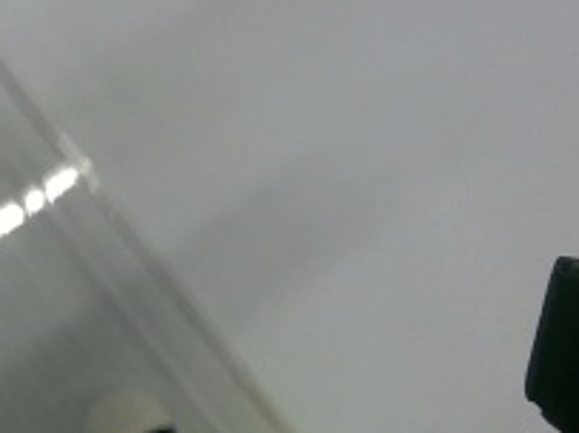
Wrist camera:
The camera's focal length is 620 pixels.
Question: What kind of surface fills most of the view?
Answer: A smooth, plain, pale grey surface

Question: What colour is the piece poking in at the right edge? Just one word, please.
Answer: Black

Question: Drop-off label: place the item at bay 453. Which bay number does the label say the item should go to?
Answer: Bay 453

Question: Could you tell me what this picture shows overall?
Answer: A blurry close view of a plain, pale grey surface, with a faint shadow across it. On the left, a shiny, faintly striped area with a diagonal edge catches a few bright glints, and a pale rounded shape shows near the bottom. A dark piece, probably part of the gripper, pokes in at the right.

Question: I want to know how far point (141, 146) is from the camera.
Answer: 0.221 m

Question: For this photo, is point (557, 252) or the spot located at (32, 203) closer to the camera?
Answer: The spot located at (32, 203)

